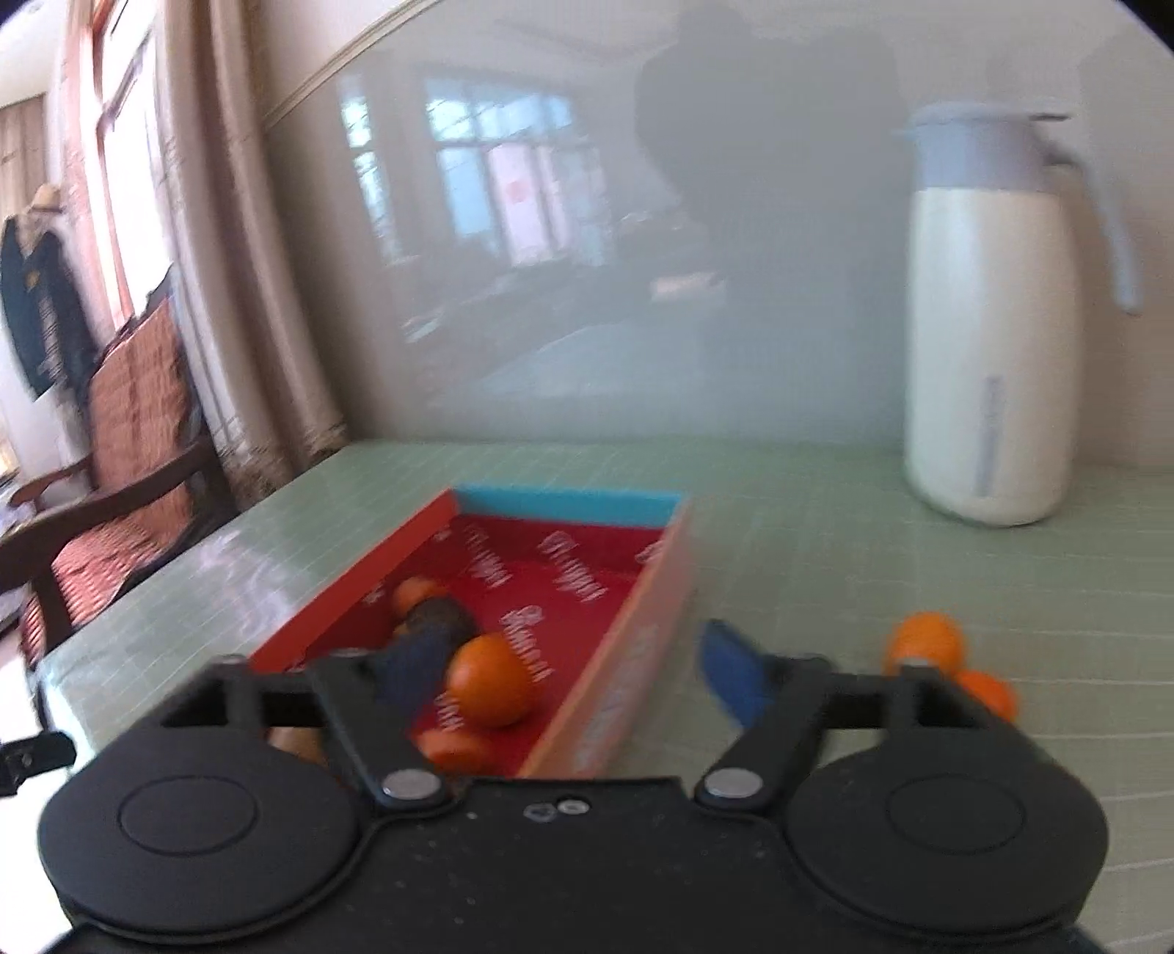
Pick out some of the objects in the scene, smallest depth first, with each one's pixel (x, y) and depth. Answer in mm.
1. orange fruit: [996, 694], 147 mm
2. orange fruit: [933, 638], 181 mm
3. orange fruit: [455, 751], 195 mm
4. orange fruit: [490, 686], 219 mm
5. white thermos jug: [995, 347], 229 mm
6. orange fruit: [412, 591], 303 mm
7. red cardboard box: [591, 588], 319 mm
8. beige curtain: [271, 412], 697 mm

